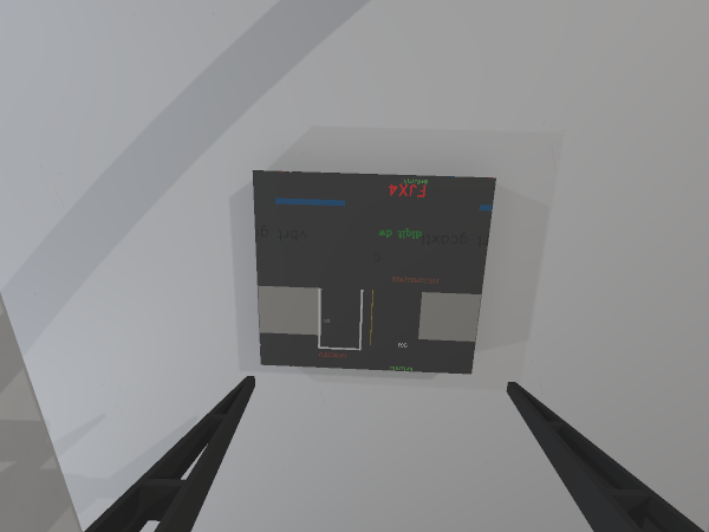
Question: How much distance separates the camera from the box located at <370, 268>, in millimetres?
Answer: roughly 336 millimeters

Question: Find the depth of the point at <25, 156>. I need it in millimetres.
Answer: roughly 365 millimeters

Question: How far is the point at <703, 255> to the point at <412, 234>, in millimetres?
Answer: roughly 304 millimeters

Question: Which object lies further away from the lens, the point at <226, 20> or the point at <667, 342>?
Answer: the point at <667, 342>

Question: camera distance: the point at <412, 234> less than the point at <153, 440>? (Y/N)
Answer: Y

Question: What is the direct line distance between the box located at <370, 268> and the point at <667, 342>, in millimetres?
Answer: roughly 337 millimeters

